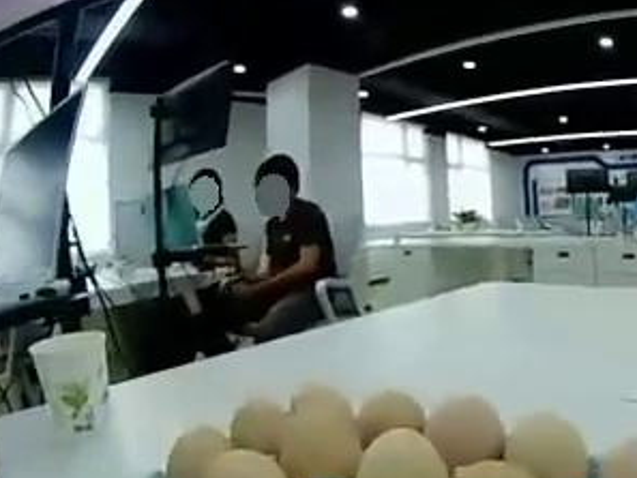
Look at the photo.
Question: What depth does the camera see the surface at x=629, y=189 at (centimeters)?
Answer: 445.4 cm

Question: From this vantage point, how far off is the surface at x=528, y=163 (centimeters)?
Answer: 584.4 cm

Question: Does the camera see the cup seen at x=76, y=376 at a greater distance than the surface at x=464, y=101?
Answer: no

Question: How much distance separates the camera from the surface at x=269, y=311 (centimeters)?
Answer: 193.5 cm

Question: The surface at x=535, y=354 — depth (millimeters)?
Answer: 442 mm

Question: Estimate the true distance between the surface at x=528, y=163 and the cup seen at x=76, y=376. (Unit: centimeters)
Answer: 645.8 cm

